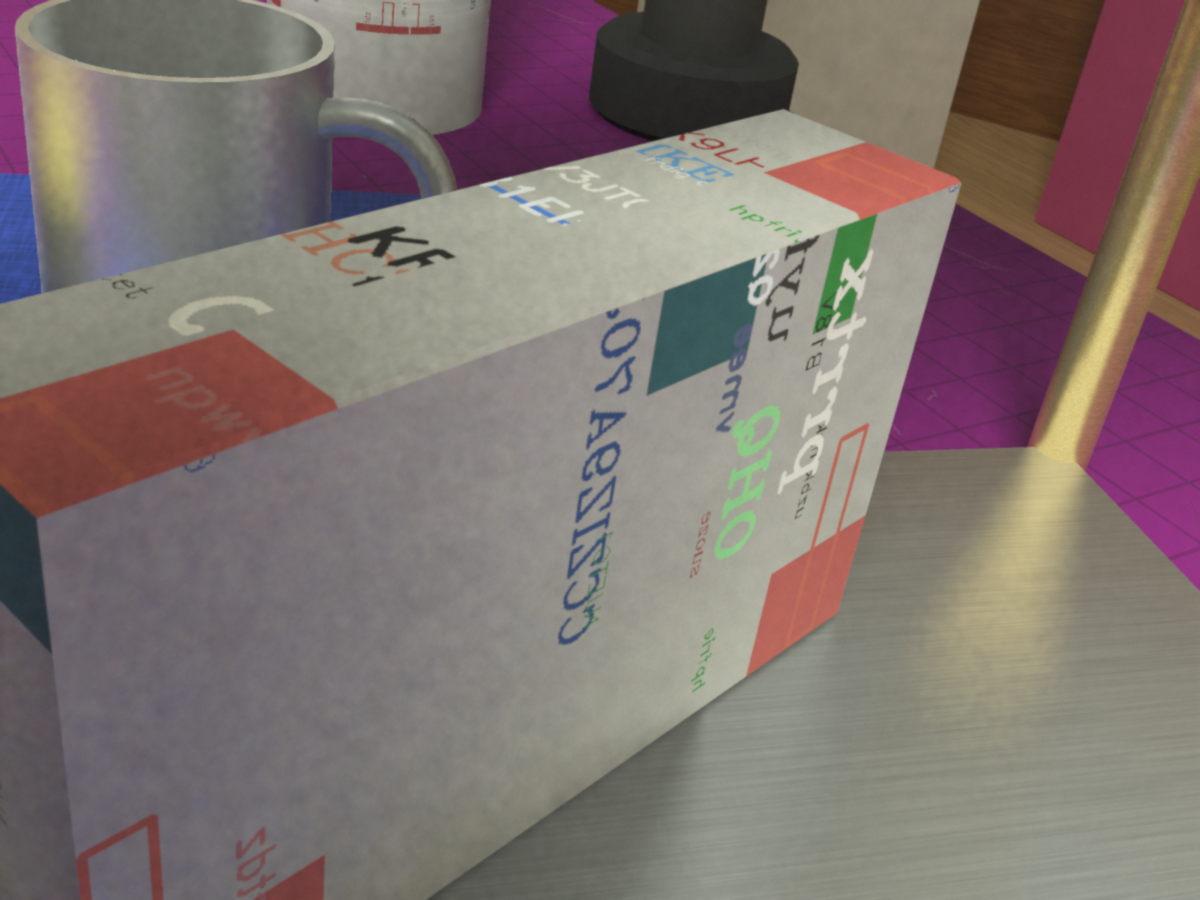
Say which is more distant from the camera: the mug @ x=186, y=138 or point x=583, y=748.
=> the mug @ x=186, y=138
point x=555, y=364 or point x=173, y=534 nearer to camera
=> point x=173, y=534
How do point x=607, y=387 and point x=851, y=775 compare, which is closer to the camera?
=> point x=607, y=387
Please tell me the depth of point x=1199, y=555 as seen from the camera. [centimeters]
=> 34.8 cm
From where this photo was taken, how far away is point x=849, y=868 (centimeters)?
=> 22.1 cm
